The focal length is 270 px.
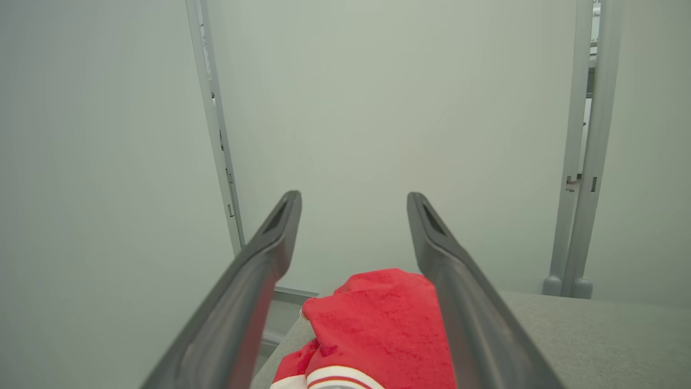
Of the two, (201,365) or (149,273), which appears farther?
(149,273)

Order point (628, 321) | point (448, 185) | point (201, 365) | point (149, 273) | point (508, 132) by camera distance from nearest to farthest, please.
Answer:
1. point (201, 365)
2. point (628, 321)
3. point (149, 273)
4. point (508, 132)
5. point (448, 185)

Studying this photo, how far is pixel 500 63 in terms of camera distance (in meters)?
0.581

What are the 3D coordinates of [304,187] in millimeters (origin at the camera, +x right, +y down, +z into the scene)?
(-125, 3, 821)

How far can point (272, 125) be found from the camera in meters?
0.809

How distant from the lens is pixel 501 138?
0.615 meters

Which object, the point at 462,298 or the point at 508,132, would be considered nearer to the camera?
the point at 462,298

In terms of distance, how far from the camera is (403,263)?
0.774 metres

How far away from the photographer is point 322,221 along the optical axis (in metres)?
0.835

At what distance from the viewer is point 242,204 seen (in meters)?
0.927

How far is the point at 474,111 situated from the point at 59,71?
2.787 feet

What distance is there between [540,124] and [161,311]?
926 millimetres

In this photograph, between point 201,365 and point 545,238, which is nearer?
point 201,365

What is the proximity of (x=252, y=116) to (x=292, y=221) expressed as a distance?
81.5 centimetres

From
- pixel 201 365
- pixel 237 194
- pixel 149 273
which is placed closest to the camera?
pixel 201 365

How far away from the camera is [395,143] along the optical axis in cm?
70.0

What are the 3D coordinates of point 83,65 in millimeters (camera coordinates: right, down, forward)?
(-508, -235, 484)

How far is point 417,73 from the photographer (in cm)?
64.1

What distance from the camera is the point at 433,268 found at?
0.264 feet

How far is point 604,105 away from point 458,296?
73.2 centimetres

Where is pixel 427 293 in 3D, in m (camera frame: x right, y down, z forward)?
(0.101, 0.131, 0.322)

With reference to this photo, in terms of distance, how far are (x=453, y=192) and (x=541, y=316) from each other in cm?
36.1

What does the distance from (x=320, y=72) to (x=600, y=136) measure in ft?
2.213
